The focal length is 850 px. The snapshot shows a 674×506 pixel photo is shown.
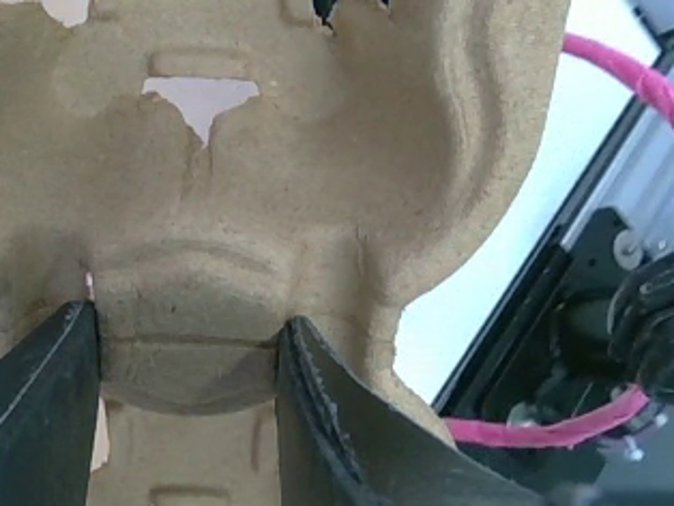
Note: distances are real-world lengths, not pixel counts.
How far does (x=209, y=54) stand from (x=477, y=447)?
0.482 m

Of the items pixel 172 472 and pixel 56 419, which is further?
pixel 172 472

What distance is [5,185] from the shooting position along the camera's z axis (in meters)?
0.133

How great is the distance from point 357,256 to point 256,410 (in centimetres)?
3.8

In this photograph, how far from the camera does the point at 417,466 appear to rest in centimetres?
8.3

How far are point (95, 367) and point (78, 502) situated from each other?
2.3 centimetres

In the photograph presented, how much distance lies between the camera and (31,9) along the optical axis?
13.2cm

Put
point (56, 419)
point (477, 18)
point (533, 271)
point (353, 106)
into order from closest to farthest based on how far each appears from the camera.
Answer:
point (56, 419), point (477, 18), point (353, 106), point (533, 271)

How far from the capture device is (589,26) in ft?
2.214

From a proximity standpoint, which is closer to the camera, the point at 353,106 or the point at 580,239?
the point at 353,106

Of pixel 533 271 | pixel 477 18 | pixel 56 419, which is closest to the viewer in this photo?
pixel 56 419

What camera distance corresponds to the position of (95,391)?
0.136m

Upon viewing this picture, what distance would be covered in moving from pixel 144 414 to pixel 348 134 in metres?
0.065

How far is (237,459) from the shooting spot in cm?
16.7

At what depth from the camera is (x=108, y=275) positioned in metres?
0.137

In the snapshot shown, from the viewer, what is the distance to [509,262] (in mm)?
612

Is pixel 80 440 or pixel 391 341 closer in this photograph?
pixel 80 440

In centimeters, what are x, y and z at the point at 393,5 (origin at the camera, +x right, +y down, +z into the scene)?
(0.9, -3.9, 13.4)

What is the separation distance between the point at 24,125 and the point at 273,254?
4.7cm

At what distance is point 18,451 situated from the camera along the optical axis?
86mm

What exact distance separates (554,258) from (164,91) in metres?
0.516

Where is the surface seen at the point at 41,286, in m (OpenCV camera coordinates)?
(-0.050, 0.006, 0.139)

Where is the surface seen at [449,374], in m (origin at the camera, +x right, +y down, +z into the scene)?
(0.072, 0.080, 0.577)
